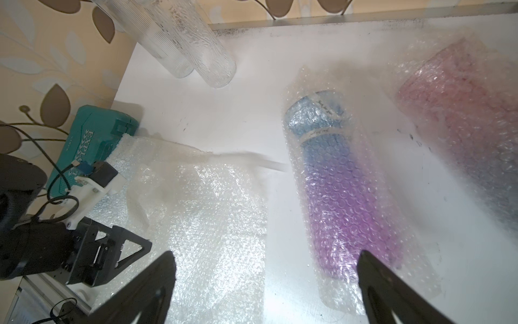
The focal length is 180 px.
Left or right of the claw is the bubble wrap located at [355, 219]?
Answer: Right for the bubble wrap located at [355, 219].
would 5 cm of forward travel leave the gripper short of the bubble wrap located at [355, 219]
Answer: yes
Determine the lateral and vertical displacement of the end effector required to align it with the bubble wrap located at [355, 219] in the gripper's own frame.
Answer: You'd move 10.8 cm to the right and 6.1 cm down.
